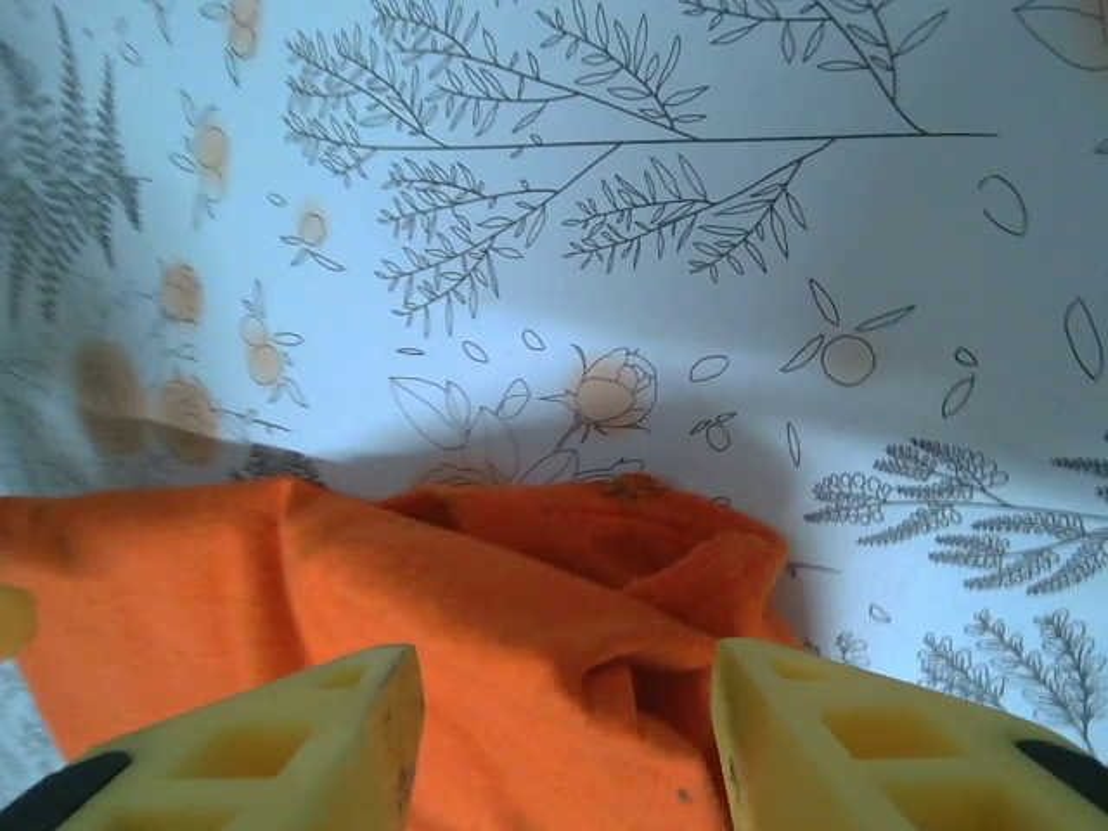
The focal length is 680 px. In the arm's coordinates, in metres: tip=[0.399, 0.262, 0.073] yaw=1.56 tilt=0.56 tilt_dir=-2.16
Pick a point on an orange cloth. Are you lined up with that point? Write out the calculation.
Orange cloth: at (563, 610)
Where the gripper would land: (653, 582)
Gap right in the picture: about -0.015 m
Gap up in the picture: about -0.005 m
Picture right, in the arm's axes = (cos(yaw), sin(yaw)) = (cos(1.56), sin(1.56)) = (0.011, 1.000)
Picture up, in the arm's axes = (-sin(yaw), cos(yaw)) = (-1.000, 0.011)
Move = gap right * picture right + gap up * picture up = -0.015 * (0.011, 1.000) + (-0.005) * (-1.000, 0.011) = (0.005, -0.015) m
Target = tip + move = (0.399, 0.262) + (0.005, -0.015) = (0.404, 0.247) m
Distance to move = sqrt(0.005^2 + (-0.015)^2) = 0.016 m
Lined up (within 0.02 m)? 0.016 < 0.02, so yes
